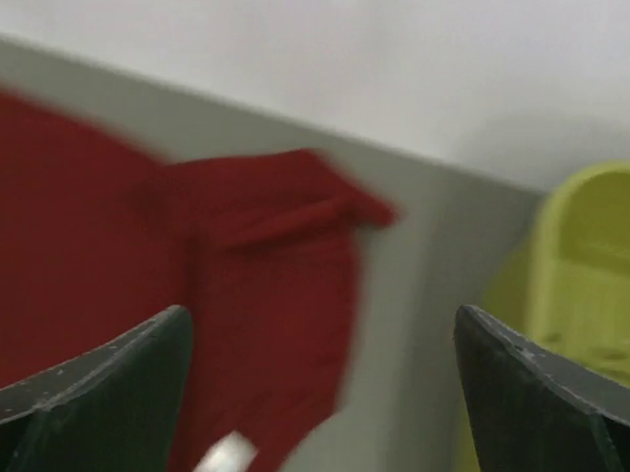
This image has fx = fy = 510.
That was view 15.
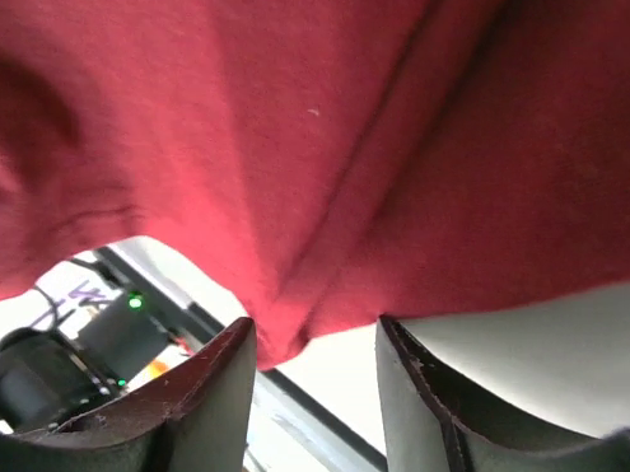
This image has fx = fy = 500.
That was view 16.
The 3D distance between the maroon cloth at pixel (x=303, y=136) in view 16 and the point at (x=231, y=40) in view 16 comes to 0.023 m.
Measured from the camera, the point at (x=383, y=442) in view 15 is 0.417 m away.
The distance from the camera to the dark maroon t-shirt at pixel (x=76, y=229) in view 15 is 0.456 m.
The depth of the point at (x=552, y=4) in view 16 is 0.062 m.
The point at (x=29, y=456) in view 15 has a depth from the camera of 0.069 m.
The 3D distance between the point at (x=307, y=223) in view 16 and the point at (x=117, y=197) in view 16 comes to 0.084 m.
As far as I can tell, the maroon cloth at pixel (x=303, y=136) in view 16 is 0.105 m from the camera.
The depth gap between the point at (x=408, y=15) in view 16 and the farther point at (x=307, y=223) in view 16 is 0.057 m.
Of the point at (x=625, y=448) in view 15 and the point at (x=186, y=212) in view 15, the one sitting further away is the point at (x=186, y=212) in view 15.
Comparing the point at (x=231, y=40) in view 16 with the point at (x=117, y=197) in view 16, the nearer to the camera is the point at (x=231, y=40) in view 16.
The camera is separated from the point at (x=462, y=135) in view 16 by 0.084 m.
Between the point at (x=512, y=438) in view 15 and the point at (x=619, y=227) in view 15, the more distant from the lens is the point at (x=619, y=227) in view 15.
